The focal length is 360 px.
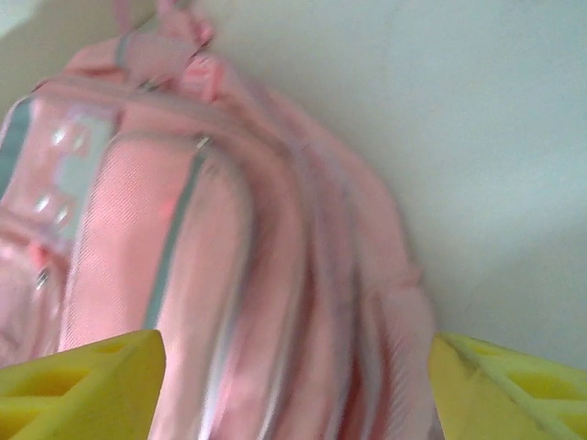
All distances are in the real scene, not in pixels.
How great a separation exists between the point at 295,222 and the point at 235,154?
60 millimetres

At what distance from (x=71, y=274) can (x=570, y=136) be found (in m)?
0.342

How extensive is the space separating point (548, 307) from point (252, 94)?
0.227 m

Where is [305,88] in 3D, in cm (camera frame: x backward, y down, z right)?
(-29.5, -10.8, 1.2)

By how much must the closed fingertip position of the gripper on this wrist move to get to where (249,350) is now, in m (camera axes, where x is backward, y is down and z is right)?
(-0.107, 0.039, -0.025)

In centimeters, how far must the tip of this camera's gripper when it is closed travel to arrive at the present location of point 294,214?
11.7

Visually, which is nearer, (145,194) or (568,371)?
(568,371)

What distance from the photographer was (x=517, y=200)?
0.703 ft

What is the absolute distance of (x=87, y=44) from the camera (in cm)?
44.1

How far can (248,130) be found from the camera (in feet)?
0.782

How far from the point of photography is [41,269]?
0.308 metres

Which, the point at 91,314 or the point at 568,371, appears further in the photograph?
the point at 91,314

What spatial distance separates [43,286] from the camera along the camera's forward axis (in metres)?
0.307

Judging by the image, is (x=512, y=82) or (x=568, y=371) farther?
(x=512, y=82)

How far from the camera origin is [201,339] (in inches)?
8.33

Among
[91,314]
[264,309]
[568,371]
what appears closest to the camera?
[568,371]

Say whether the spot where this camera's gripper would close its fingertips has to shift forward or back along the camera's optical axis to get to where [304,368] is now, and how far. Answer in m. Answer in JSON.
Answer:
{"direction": "forward", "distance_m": 0.102}

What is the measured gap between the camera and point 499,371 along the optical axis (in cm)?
7.0

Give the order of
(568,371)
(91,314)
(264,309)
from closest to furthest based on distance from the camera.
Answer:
(568,371), (264,309), (91,314)

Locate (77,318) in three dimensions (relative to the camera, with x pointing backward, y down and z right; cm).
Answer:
(-26.4, 7.3, -15.9)

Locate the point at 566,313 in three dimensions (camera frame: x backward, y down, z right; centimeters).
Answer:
(-19.8, 5.2, 15.3)

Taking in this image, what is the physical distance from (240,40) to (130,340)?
0.318 metres

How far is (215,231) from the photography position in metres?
0.213

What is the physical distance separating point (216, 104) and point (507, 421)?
0.253m

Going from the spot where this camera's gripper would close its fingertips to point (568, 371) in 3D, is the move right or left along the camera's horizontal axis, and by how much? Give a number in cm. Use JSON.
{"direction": "right", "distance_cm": 5.3}

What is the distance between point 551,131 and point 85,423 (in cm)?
25.4

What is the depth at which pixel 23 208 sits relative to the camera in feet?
1.087
